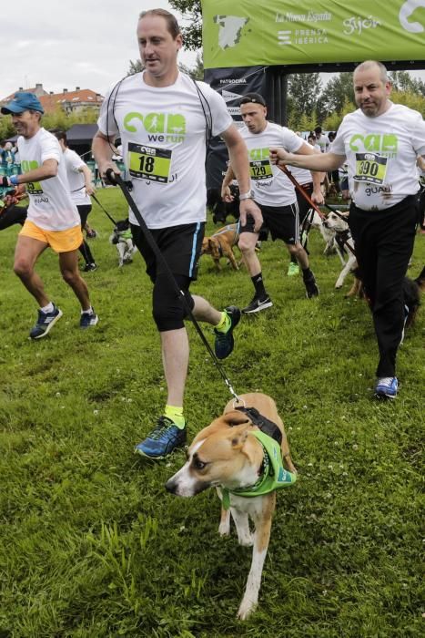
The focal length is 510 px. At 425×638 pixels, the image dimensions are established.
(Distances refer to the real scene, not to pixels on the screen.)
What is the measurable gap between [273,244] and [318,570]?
8.44m

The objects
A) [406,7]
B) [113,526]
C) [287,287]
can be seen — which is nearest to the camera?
[113,526]

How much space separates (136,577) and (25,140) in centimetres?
476

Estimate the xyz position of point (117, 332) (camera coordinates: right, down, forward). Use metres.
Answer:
(-1.09, 0.15, 5.88)

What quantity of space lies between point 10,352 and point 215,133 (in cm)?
346

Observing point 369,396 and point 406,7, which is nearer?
point 369,396

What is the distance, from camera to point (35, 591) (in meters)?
2.38

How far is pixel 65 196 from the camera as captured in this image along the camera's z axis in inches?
223

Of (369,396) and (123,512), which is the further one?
(369,396)

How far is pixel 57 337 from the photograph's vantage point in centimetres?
590

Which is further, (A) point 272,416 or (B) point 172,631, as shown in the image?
(A) point 272,416

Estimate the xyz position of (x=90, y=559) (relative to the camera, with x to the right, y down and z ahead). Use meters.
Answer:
(-0.60, 1.18, 2.51)

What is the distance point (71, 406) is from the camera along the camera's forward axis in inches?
161

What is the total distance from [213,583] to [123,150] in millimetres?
2634

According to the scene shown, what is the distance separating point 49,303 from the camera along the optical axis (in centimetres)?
597

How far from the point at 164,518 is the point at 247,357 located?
2280 mm

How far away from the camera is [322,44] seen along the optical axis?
12.3 metres

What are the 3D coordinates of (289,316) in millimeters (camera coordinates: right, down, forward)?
(888, -26, 5855)

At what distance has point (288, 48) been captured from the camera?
12.5 m

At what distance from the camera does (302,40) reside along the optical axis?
1234 cm

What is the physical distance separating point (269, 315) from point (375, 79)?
115 inches

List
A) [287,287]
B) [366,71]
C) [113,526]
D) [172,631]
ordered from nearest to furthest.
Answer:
[172,631], [113,526], [366,71], [287,287]

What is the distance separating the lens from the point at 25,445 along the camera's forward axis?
361cm
